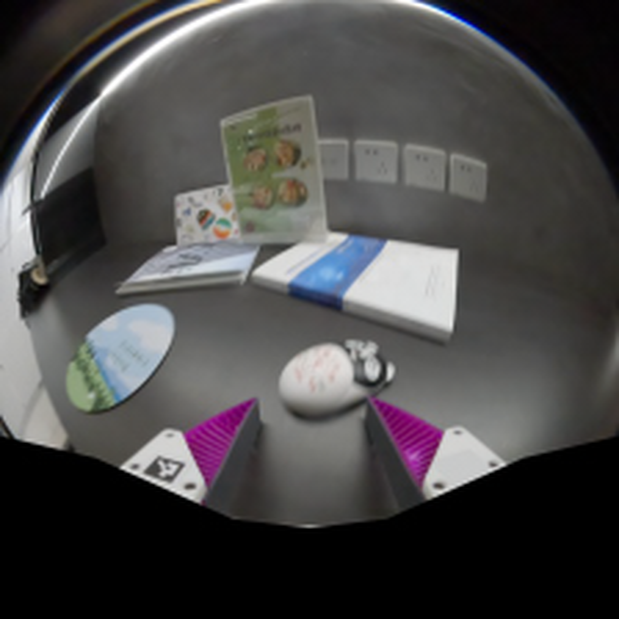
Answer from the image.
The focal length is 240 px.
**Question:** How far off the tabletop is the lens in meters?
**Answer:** 0.190

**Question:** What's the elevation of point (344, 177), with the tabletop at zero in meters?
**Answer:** 0.152

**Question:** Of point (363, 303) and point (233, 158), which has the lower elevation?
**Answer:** point (363, 303)

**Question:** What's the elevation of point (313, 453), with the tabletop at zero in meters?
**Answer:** 0.000

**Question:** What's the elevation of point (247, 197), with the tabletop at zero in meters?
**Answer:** 0.123

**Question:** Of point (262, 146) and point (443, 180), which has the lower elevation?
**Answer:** point (443, 180)

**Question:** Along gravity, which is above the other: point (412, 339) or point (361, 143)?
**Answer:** point (361, 143)

